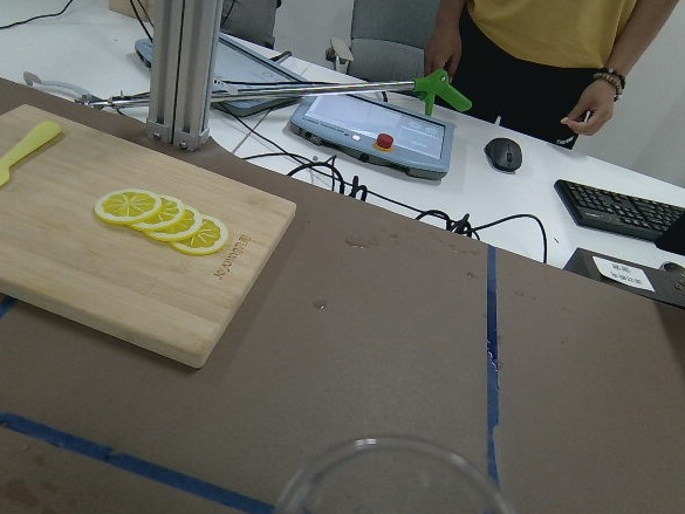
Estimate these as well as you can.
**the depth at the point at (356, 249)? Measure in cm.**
58.6 cm

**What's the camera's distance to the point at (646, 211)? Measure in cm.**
107.0 cm

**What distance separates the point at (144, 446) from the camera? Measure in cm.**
35.8 cm

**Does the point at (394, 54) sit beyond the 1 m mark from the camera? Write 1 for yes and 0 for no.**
1

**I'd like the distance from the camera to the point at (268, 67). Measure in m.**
1.102 m

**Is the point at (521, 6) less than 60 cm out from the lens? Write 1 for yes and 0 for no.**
0

